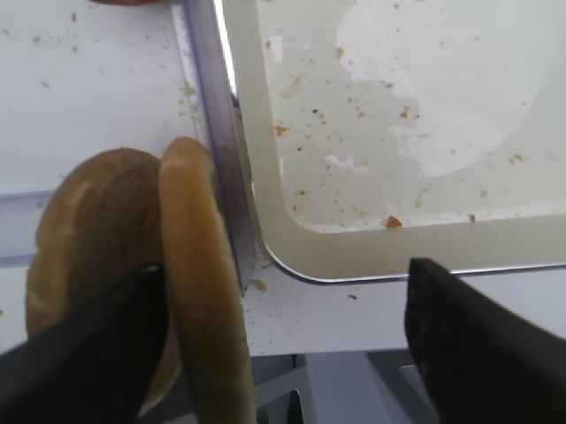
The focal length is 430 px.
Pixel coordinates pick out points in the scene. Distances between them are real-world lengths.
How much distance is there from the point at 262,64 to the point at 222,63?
0.051 ft

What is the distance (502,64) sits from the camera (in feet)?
0.529

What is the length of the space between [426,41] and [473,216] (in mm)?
76

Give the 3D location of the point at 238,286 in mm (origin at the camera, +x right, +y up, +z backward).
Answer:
(-11, -23, -106)

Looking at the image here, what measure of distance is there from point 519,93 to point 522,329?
0.375 ft

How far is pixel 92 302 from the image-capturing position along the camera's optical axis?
0.093m

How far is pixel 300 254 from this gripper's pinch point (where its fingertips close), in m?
0.059

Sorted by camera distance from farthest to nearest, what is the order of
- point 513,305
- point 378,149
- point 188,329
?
point 513,305 > point 378,149 > point 188,329

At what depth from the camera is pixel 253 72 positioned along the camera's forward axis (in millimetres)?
165

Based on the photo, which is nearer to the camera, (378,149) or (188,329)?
(188,329)

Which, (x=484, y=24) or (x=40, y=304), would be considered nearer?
(x=40, y=304)

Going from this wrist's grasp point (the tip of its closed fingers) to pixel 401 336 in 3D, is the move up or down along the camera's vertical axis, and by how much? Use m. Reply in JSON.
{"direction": "down", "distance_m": 0.043}

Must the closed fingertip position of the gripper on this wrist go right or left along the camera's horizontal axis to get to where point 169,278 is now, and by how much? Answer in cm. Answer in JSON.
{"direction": "left", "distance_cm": 2.8}

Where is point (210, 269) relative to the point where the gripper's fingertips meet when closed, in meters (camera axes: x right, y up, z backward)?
(-0.018, 0.010, 0.021)

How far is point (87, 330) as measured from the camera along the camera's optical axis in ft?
0.267

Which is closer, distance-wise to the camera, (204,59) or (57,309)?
(57,309)

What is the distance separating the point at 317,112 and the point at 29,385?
13.4 cm

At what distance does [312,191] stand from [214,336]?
96 mm

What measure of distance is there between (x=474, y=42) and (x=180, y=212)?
12.4cm

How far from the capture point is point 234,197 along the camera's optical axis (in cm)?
18.8

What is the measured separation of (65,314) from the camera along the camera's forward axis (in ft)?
0.348

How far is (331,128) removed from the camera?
0.174 meters

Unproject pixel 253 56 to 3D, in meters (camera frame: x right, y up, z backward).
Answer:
(-0.011, 0.051, -0.163)

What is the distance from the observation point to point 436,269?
109 millimetres

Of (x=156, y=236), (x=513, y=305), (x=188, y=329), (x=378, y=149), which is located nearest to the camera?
(x=188, y=329)

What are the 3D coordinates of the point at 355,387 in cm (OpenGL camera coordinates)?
(7.1, -19.6, -43.6)

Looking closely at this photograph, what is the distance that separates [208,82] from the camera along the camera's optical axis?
17.0 cm
